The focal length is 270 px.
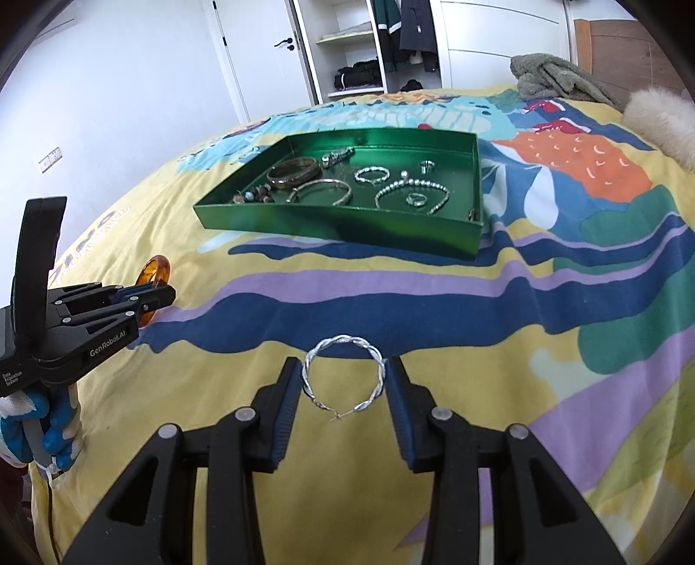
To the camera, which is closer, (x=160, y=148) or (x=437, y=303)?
(x=437, y=303)

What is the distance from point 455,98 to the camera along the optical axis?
602 mm

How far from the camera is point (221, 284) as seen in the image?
20.5 centimetres

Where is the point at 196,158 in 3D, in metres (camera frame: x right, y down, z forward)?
(-0.420, -0.380, 0.603)

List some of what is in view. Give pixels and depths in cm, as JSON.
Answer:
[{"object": "bedspread", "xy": [565, 348], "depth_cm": 10.8}]

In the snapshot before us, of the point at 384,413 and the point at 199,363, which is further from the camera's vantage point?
the point at 199,363

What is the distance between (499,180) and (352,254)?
0.555 feet

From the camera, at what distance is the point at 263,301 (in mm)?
183

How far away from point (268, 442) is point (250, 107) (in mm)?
2670

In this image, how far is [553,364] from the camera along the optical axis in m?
0.100

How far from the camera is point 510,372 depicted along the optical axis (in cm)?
11.2

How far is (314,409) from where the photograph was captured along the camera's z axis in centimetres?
13.0

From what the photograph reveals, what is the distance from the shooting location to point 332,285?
0.183 metres

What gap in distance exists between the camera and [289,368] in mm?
108

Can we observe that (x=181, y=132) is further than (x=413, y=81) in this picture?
Yes

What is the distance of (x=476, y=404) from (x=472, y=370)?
19 mm

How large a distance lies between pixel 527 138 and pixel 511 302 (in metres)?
0.361

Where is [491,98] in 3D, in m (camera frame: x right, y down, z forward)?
(0.460, -0.603, 0.570)
